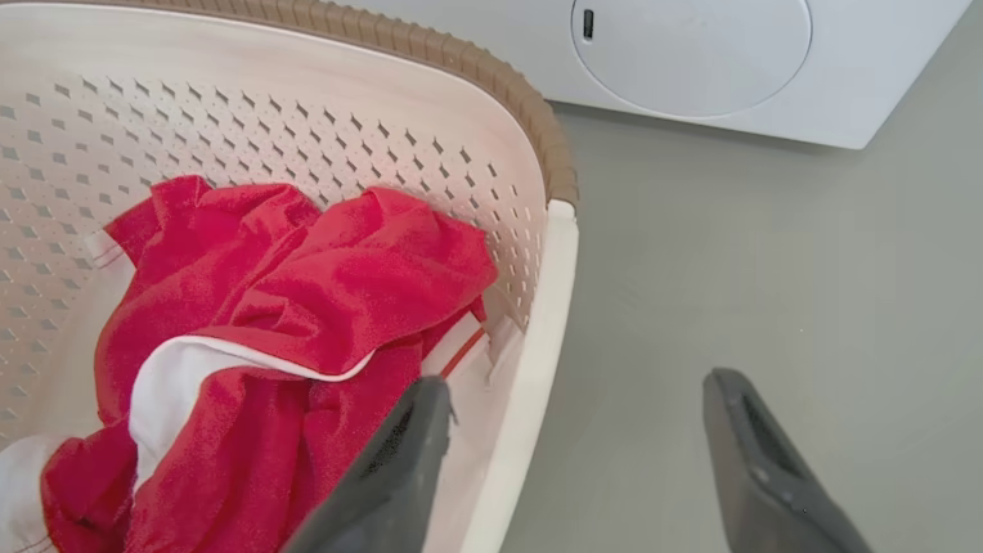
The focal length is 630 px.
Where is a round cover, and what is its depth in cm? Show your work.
Pixel: (691, 25)
Opposite edges: (573, 27), (811, 27)
Span in the image = 811 - 573 = 238 px
True span: about 10.5 cm
Distance = focal length * true span / span in the image = 630 * 10.5 / 238 = 27.8 cm
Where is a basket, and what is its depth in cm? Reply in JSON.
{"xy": [257, 0], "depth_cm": 22.6}
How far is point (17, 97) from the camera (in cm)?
25.8
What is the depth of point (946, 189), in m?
0.393
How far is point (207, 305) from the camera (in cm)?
30.0
